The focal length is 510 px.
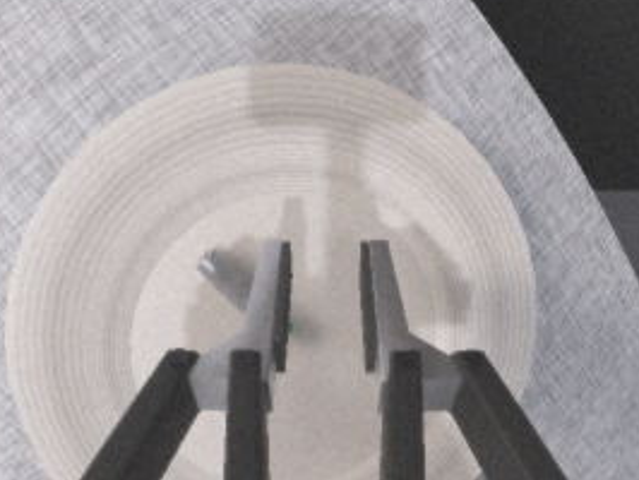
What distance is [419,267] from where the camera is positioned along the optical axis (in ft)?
0.711

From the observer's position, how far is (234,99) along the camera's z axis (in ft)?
0.591

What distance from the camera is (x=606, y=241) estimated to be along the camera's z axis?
25.2 cm

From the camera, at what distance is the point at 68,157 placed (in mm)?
179

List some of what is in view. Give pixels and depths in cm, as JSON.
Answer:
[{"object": "plate", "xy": [227, 198], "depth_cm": 19.2}, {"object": "battery", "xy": [227, 282], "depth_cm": 18.5}]

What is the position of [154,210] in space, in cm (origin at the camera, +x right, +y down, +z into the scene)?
(-6.1, -1.1, 18.1)

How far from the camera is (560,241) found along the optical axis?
24.2cm

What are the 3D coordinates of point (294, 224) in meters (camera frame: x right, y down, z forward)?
(-0.010, -0.006, 0.201)

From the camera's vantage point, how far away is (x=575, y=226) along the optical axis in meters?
0.244

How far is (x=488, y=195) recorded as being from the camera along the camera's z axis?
0.211 m

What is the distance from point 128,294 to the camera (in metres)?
0.184
